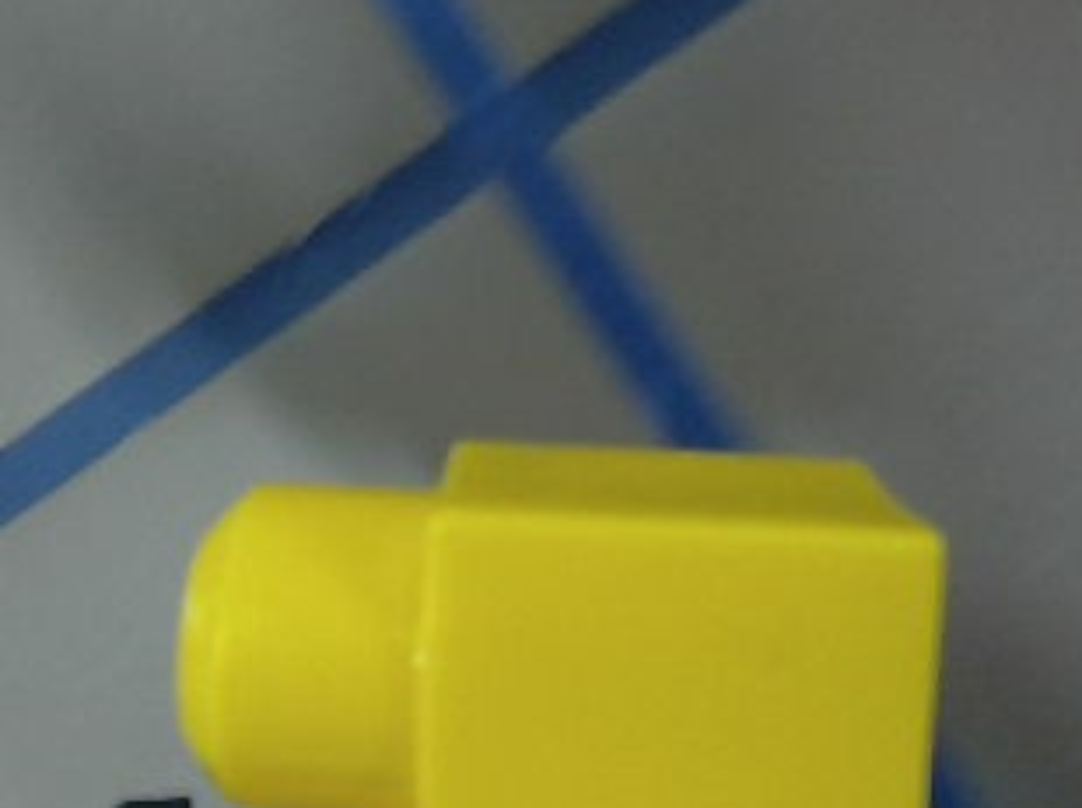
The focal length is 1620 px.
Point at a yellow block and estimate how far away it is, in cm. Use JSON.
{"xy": [639, 673], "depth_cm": 12.8}
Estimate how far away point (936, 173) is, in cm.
22.8
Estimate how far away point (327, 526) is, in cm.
14.3
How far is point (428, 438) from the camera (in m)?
0.238
